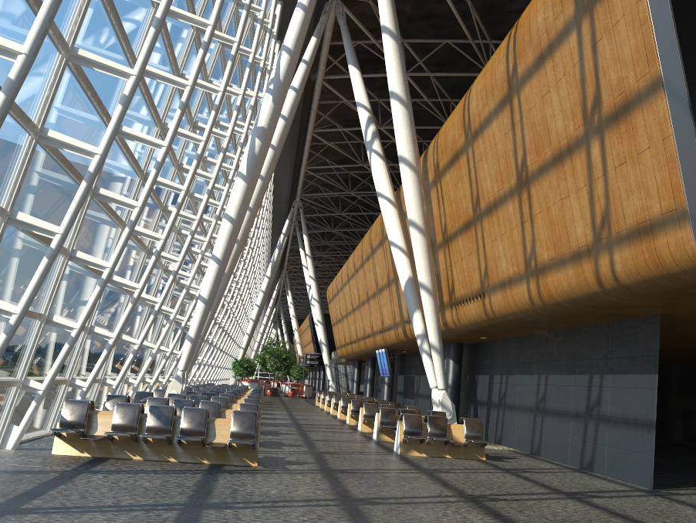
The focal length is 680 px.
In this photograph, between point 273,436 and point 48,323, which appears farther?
point 273,436

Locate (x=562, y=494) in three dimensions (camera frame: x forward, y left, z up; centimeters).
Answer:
(1012, -327, -354)

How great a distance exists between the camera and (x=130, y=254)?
607 inches

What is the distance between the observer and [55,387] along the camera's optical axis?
12.8 metres

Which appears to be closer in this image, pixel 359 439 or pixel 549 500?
pixel 549 500

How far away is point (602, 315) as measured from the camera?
1277 cm

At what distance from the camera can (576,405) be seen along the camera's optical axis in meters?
14.6

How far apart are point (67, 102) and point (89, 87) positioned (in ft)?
1.71

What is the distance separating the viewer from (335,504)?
7.83 m

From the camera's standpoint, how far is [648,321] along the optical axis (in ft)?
40.4

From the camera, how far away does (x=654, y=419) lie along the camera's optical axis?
11669 mm

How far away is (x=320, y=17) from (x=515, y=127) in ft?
44.4

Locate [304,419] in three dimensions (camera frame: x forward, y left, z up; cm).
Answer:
(2391, 156, -566)

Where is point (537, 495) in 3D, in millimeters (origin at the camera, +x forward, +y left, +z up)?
(9782, -2803, -3443)

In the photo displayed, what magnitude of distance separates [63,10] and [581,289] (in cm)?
848

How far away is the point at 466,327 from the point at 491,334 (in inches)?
36.8

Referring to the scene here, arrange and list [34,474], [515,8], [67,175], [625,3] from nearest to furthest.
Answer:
[34,474]
[625,3]
[67,175]
[515,8]

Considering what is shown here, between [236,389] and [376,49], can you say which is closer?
[236,389]

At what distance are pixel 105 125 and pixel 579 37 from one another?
739cm

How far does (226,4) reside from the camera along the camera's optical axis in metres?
17.2

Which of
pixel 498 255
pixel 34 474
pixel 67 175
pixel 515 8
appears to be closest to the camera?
pixel 34 474

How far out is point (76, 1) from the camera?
8964 mm

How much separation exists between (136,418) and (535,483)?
670 cm
